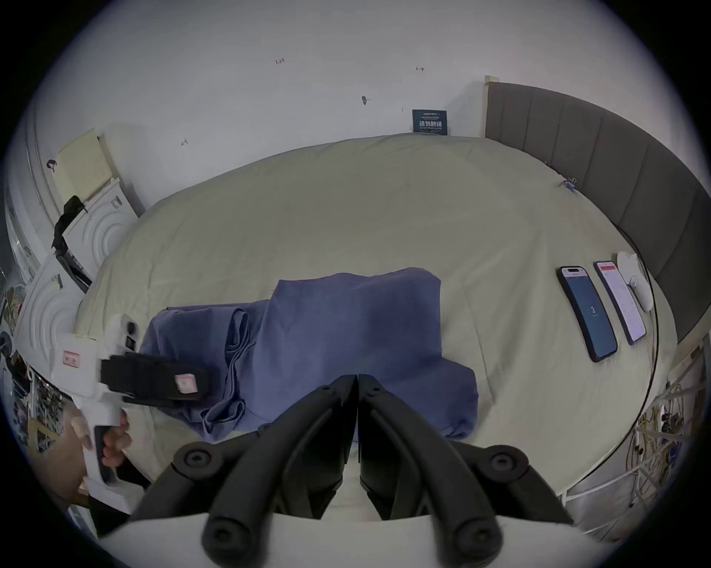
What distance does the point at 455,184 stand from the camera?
1.243ft

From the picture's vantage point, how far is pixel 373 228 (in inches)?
12.28

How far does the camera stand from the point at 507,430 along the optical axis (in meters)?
0.125

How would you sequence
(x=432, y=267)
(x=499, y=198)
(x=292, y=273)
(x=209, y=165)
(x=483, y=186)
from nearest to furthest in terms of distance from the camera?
(x=432, y=267) < (x=292, y=273) < (x=499, y=198) < (x=483, y=186) < (x=209, y=165)

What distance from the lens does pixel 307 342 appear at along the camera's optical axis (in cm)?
20.5

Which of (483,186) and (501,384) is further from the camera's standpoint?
(483,186)

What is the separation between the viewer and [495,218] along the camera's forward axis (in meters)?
0.294

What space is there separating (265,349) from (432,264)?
223 mm

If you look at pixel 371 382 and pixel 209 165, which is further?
pixel 209 165

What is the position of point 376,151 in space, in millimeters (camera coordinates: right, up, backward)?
(65, 426, -586)

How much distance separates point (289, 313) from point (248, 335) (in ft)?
0.219

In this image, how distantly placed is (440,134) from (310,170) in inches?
29.38

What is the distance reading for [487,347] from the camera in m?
0.179

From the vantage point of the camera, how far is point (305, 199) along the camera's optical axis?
408mm

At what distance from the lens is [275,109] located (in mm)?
702

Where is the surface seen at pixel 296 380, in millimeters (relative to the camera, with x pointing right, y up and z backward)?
(-58, -95, -190)

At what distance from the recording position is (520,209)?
30.3 centimetres

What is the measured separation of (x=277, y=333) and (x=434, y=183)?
405 millimetres

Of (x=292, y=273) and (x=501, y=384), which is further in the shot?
(x=292, y=273)

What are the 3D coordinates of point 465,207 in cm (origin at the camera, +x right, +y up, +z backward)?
(19.2, 13.5, -32.1)

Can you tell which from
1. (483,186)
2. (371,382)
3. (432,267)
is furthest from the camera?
(483,186)

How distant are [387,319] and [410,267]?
83 mm

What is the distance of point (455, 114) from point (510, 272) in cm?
100.5
